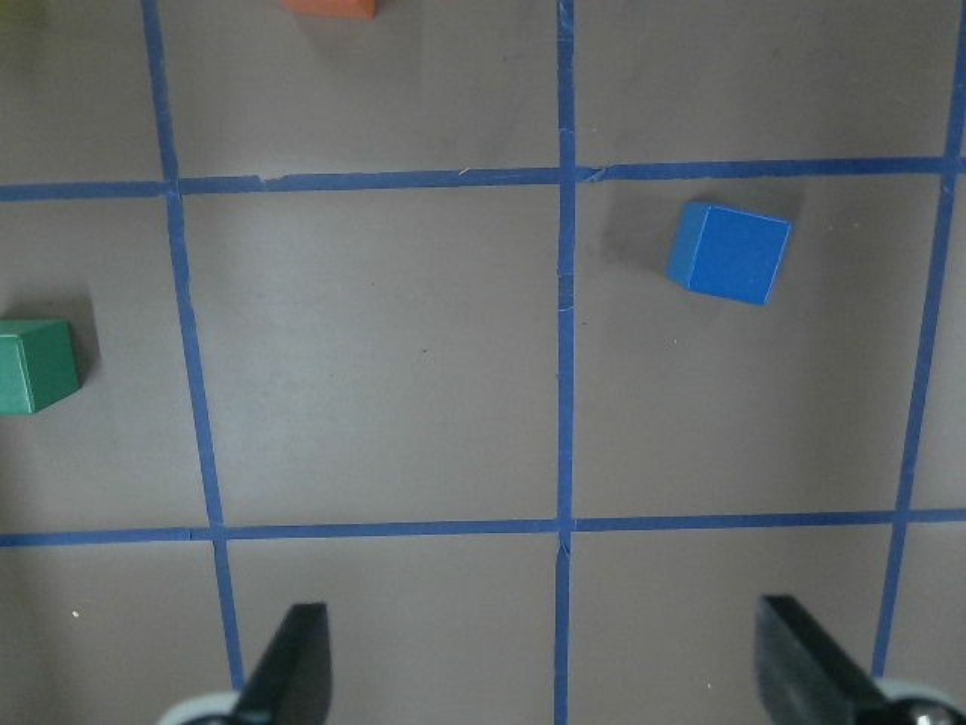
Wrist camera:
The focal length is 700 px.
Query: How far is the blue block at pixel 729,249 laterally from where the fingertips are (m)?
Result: Right: 0.124 m
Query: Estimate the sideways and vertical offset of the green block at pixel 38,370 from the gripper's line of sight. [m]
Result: Left: 0.286 m, up: 0.023 m
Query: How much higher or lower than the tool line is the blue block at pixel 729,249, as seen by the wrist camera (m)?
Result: Up: 0.094 m
